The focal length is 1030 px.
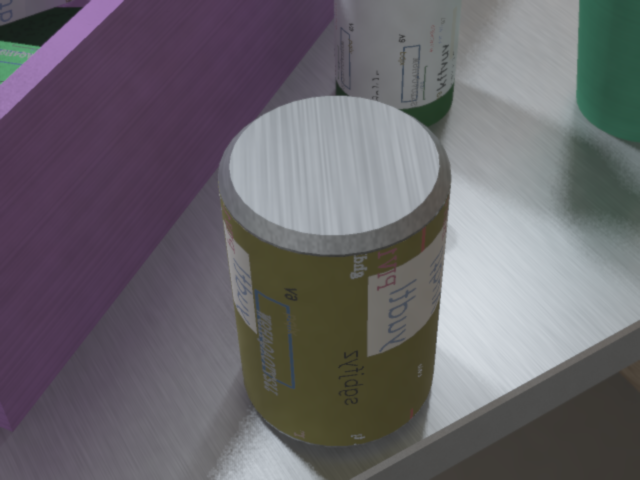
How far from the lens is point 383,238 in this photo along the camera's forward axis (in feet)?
1.00

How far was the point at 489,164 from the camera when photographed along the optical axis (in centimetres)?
48.7

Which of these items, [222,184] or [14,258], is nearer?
[222,184]

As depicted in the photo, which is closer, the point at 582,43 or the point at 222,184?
the point at 222,184

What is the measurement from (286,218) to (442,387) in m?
0.12

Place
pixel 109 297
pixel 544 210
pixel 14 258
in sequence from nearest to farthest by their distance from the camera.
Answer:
pixel 14 258 → pixel 109 297 → pixel 544 210

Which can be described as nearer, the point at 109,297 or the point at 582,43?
the point at 109,297

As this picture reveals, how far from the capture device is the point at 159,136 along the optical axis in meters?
0.43

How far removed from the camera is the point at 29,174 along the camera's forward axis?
1.151 ft

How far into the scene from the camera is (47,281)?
0.38 metres

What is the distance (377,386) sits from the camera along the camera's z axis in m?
0.35

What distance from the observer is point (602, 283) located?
433mm

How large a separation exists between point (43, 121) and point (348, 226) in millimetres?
117

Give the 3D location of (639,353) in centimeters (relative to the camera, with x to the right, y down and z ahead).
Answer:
(13.5, 4.8, 43.5)

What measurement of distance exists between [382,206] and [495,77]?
9.68 inches

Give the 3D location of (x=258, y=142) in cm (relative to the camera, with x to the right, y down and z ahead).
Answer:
(-2.0, -3.1, 33.2)

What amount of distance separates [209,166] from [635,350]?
0.21 meters

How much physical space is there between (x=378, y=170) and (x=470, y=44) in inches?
10.03

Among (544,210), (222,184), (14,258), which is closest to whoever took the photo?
(222,184)

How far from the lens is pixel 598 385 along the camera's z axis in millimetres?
1265

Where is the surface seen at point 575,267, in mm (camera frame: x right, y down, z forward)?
(109, 12, 440)

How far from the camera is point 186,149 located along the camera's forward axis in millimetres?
454

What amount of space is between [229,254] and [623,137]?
0.795ft
